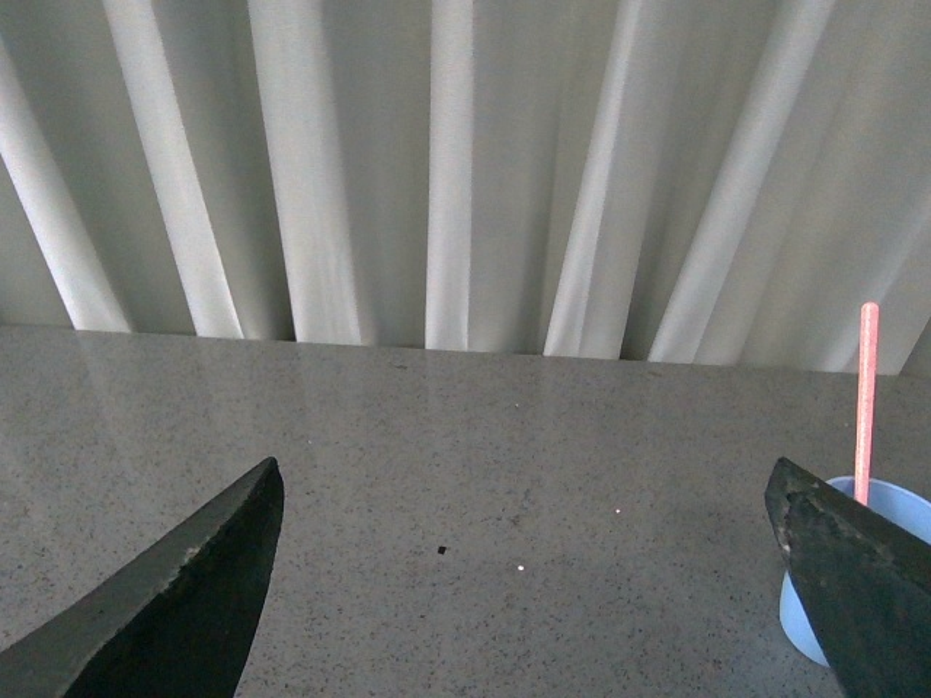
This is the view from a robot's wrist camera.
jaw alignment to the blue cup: right 24.8cm, then down 17.8cm
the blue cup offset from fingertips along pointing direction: 17.7cm
